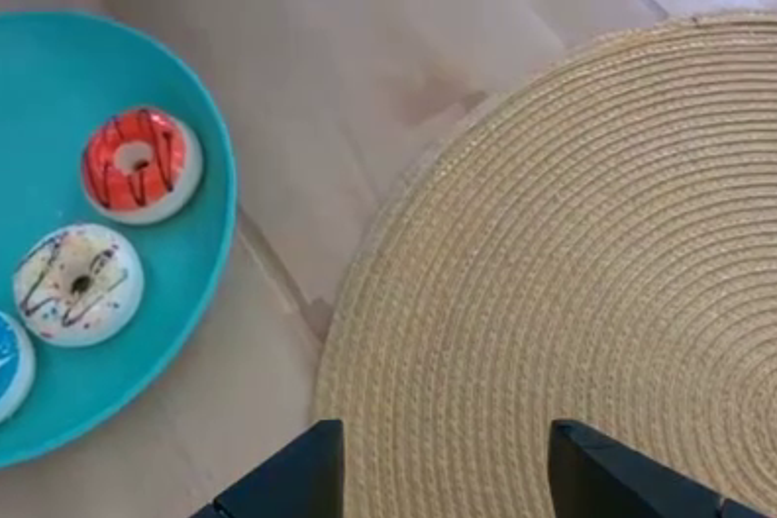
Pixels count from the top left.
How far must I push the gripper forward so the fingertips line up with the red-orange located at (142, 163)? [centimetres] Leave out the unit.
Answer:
16.9
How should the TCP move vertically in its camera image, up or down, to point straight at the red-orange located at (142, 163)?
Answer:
up
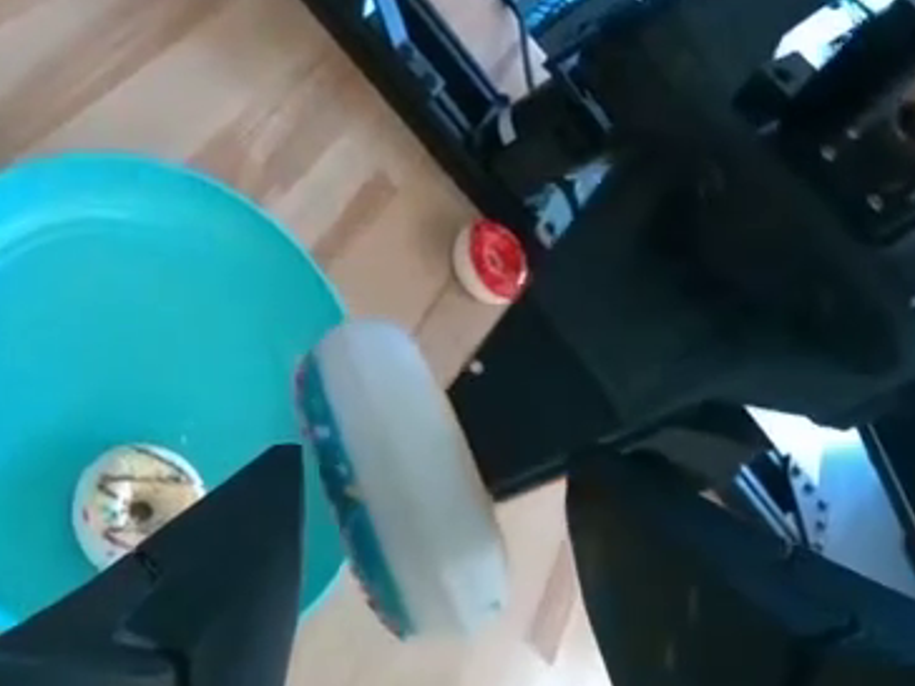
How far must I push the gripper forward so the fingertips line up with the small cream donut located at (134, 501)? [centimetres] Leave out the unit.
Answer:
15.3
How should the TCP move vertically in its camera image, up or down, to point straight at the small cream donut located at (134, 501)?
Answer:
down
